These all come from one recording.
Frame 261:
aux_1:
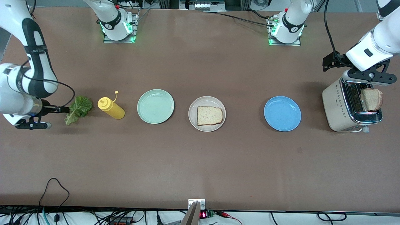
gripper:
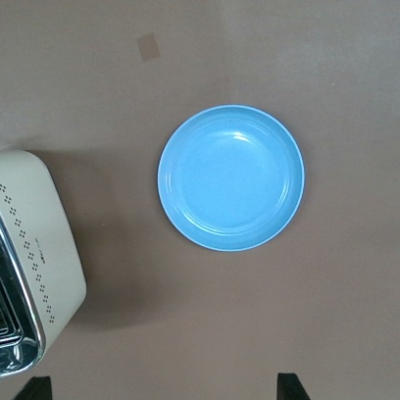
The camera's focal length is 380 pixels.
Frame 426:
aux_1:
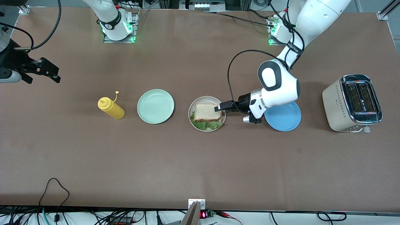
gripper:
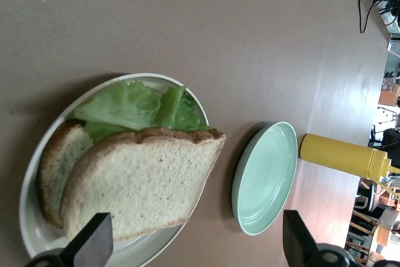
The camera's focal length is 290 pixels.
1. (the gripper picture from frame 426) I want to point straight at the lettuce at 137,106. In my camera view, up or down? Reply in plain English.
Go up to aim at the lettuce at 137,106.
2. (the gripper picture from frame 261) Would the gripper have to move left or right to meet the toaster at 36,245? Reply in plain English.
Pretty sure it's left.
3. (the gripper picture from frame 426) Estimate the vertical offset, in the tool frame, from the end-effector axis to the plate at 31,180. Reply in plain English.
Target offset 0.3 cm up.
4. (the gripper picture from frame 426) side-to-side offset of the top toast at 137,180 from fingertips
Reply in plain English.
It's 5.6 cm to the left.
